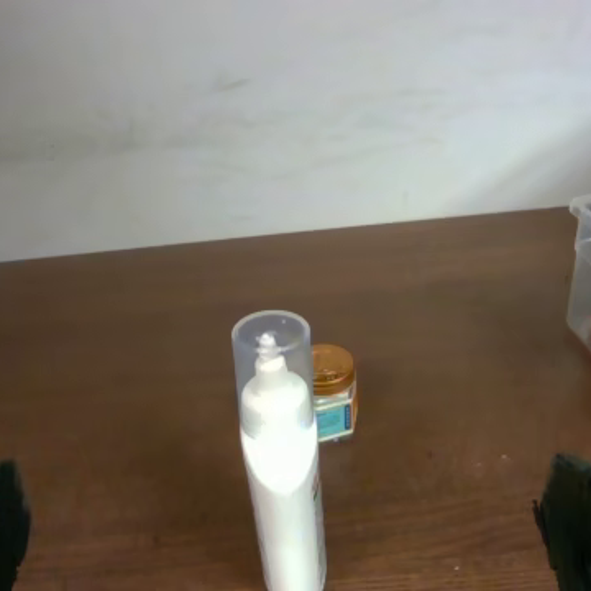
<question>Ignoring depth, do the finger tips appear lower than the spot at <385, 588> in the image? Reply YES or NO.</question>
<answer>NO.</answer>
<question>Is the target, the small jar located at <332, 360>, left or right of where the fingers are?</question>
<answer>right</answer>
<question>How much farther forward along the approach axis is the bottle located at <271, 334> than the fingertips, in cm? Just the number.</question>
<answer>9.5</answer>
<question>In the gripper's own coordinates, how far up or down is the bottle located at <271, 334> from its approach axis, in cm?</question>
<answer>down: 2.4</answer>
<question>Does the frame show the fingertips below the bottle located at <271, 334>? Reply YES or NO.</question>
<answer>YES.</answer>
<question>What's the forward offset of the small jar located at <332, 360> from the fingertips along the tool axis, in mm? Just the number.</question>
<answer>198</answer>
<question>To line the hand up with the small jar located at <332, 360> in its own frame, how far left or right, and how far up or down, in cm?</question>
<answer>right: 2.6 / down: 10.1</answer>
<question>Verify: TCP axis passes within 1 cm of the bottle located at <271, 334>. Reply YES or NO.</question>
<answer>NO.</answer>
